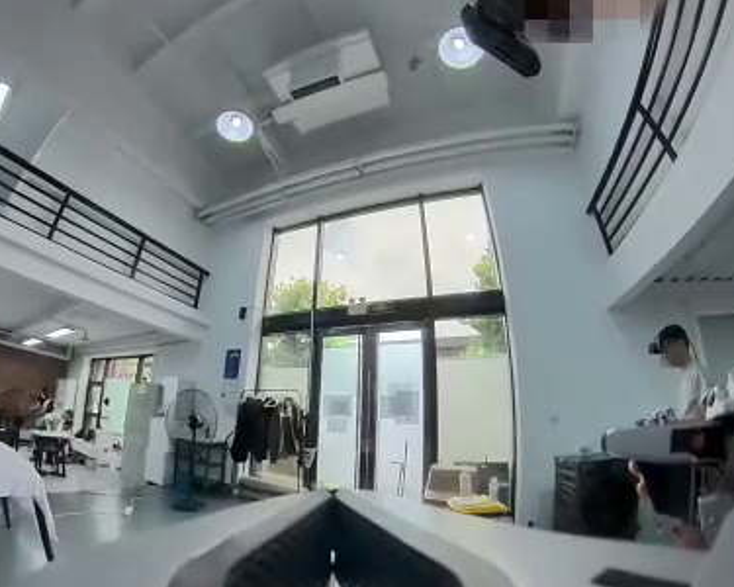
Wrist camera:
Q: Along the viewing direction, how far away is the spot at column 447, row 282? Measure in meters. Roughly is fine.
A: 4.0 m
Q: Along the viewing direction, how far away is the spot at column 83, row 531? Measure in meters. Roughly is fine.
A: 1.4 m
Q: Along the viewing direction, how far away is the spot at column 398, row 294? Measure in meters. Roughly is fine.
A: 4.1 m
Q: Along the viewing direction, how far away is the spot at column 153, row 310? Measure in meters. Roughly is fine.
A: 3.6 m
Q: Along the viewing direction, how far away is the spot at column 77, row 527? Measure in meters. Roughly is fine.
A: 1.4 m
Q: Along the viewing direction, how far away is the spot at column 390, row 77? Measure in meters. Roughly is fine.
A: 4.0 m
